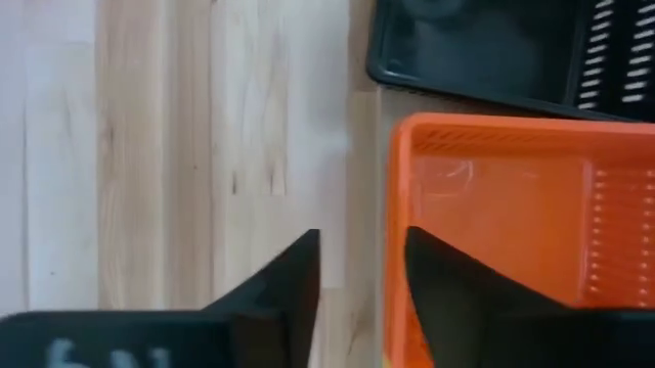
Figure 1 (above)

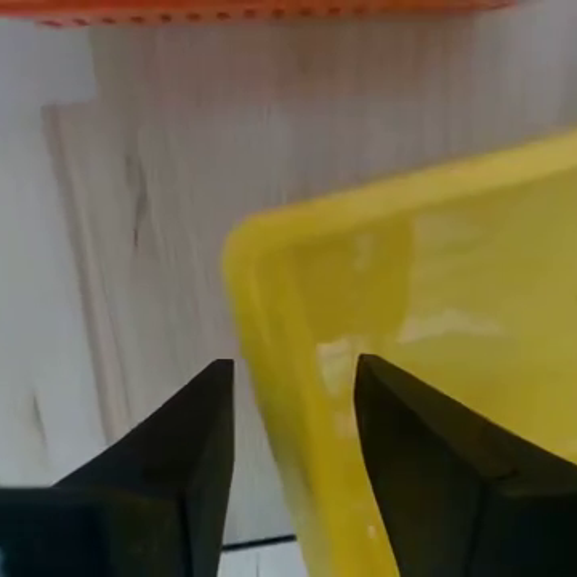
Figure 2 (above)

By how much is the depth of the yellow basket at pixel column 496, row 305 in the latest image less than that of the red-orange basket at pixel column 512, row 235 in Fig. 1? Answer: 4.4 cm
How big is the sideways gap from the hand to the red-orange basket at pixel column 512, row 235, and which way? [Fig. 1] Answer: 10.6 cm right
